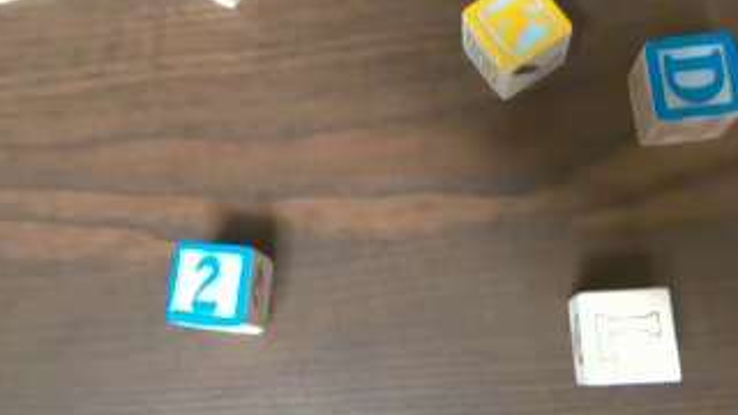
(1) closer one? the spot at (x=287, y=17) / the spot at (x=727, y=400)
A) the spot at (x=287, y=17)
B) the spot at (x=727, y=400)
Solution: B
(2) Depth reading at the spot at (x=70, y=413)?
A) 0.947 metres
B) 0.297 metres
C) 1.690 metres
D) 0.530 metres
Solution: B
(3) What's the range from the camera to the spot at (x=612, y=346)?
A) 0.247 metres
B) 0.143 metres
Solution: A
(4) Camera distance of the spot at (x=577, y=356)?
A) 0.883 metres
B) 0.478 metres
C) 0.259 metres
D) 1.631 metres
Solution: C
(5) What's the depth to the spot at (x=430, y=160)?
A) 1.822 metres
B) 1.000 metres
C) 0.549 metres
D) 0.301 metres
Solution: D
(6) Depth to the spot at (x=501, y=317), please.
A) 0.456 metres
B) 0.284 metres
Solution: B
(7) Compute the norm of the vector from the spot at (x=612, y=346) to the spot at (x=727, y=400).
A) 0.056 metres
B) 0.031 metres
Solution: A
